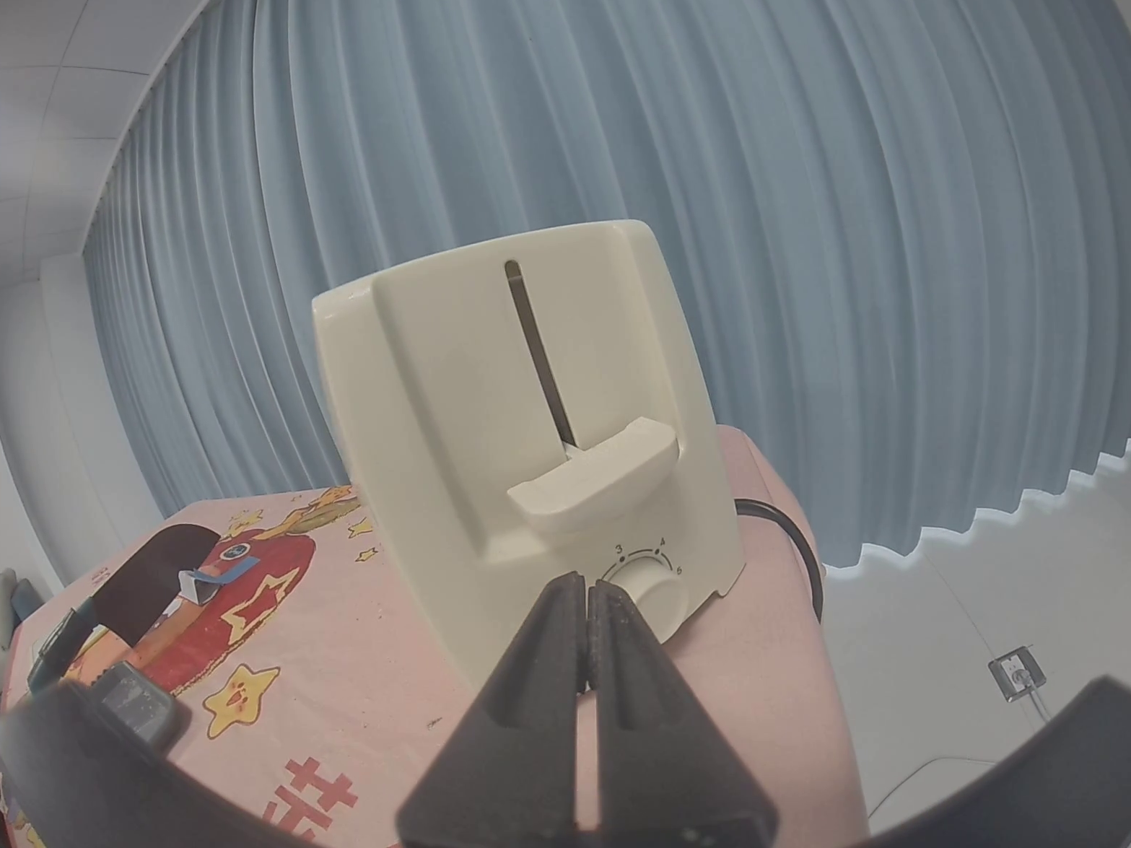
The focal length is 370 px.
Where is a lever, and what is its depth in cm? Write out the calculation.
Position in the image: (592, 480)
Edges: (523, 517), (677, 440)
Size in the image = sqrt((677 - 523)^2 + (517 - 440)^2) = 172 px
Physical size ≈ 4.5 cm
Depth = focal length * physical size / size in the image = 370 * 4.5 / 172 = 9.7 cm
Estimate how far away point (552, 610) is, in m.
0.075
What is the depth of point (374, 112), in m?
0.747
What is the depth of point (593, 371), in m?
0.110
